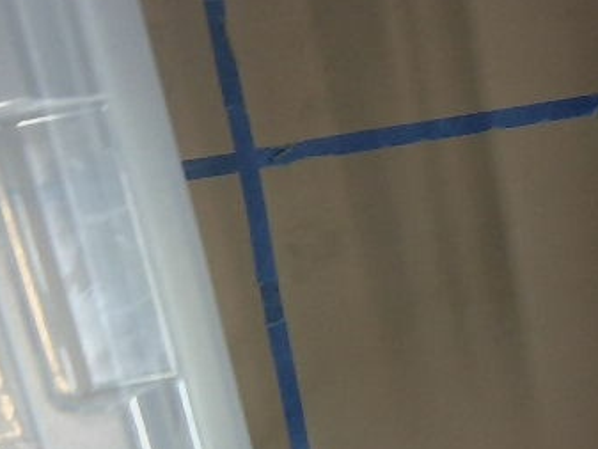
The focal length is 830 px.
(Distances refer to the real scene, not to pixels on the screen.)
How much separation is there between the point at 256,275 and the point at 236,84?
0.095m

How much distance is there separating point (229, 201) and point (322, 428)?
129mm

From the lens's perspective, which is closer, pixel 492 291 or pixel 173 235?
pixel 173 235

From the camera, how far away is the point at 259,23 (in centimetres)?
39.7

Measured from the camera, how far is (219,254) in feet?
1.368

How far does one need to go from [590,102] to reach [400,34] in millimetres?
100

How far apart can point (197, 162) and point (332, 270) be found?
0.086 meters

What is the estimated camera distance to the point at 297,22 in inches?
15.61

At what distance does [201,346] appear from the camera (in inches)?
9.33

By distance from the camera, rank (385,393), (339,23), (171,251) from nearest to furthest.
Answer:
(171,251)
(339,23)
(385,393)

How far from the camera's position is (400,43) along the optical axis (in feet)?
1.303

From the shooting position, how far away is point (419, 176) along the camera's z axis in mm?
408

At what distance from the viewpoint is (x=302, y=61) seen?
400mm

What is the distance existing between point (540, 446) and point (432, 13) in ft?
0.767

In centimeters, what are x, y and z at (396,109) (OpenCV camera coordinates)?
(4.8, -5.6, 40.3)

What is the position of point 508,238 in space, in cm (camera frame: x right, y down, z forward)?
(10.6, 0.7, 41.3)

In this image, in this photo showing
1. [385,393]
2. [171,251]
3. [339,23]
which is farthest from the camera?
[385,393]

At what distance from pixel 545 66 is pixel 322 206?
129mm

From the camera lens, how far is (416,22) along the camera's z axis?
1.297ft

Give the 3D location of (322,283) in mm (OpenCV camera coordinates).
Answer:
(12, 30, 419)

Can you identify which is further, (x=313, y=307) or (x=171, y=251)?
(x=313, y=307)

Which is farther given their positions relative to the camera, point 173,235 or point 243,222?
point 243,222

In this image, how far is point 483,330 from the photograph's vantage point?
0.422 meters
